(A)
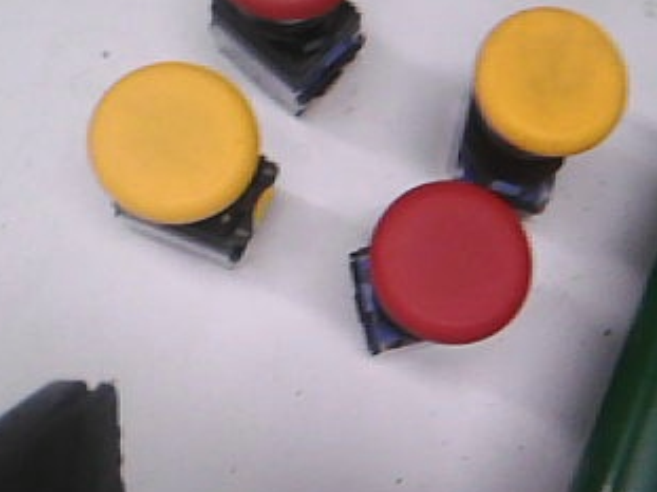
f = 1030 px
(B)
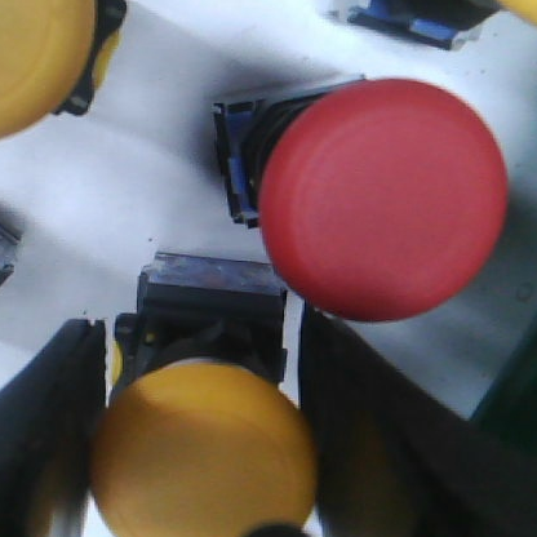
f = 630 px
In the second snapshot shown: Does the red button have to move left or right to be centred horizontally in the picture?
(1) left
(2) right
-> (1)
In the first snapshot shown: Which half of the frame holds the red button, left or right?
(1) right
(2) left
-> (1)
